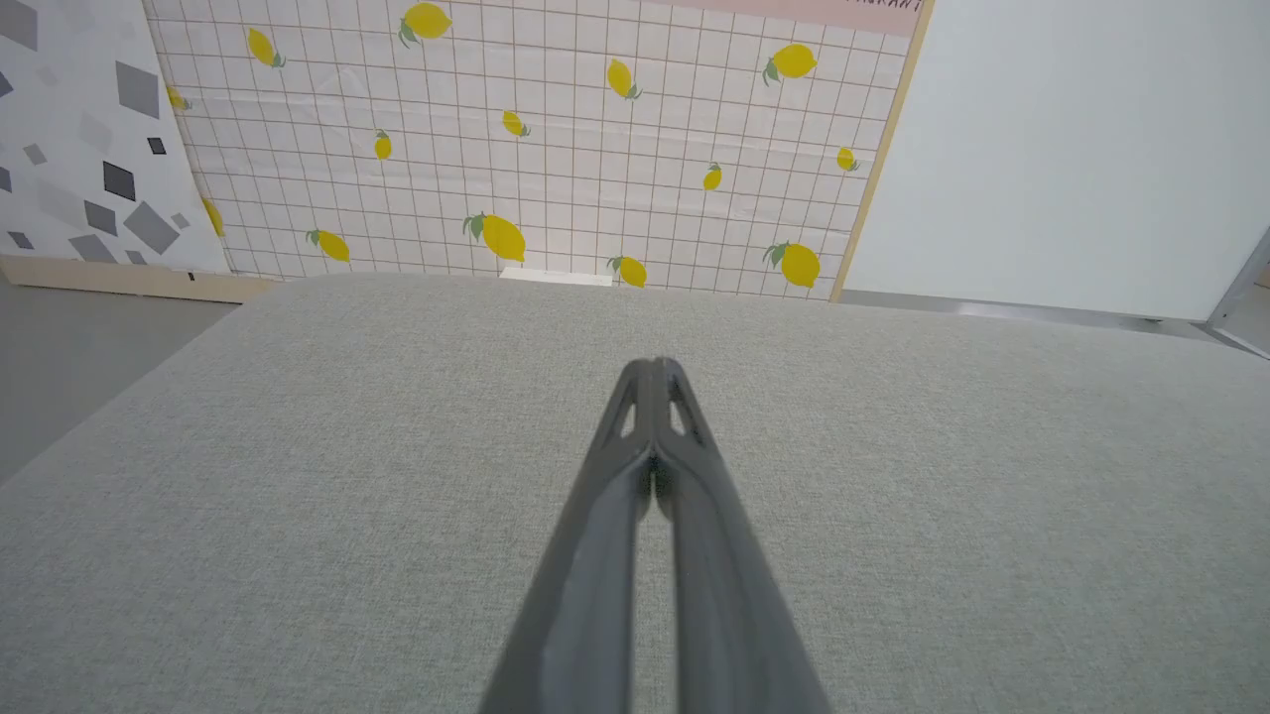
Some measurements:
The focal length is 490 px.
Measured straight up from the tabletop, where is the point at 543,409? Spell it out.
Zero centimetres

